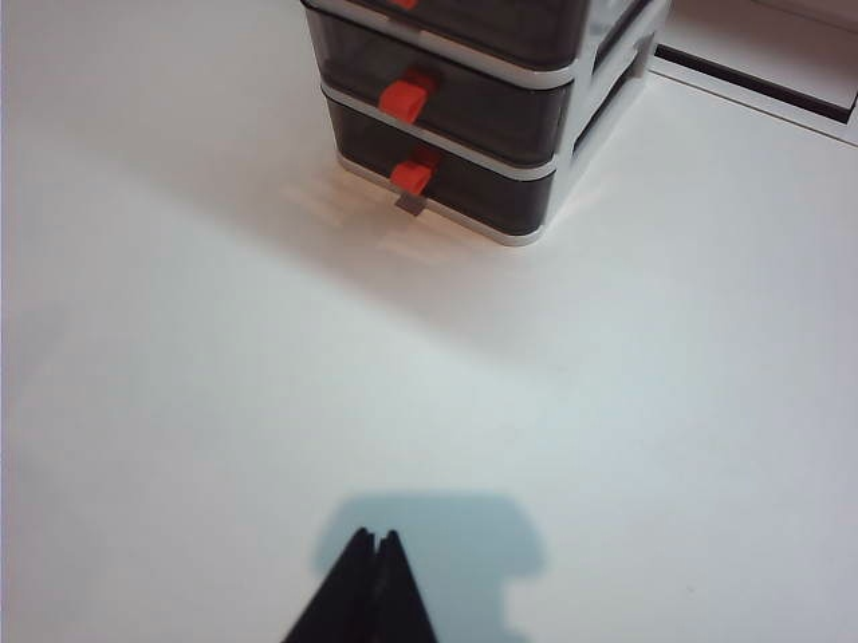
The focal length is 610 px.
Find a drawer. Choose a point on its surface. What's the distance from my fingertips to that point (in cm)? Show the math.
Where the fingertips would meet: at (379, 556), depth ≈ 9.6 cm
Drawer: at (511, 206), depth ≈ 30.0 cm
Ahead = object depth − fingertip depth = 30.0 − 9.6 = 20.4 cm
Right of the fingertips ≈ 4.6 cm
Down from the fingertips ≈ -9.3 cm
Distance = √(ahead² + right² + down²) = √(20.4² + 4.6² + (-9.3)²) = 22.9 cm
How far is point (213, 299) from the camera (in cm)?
30.7
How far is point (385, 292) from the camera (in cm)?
30.8
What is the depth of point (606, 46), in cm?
29.8
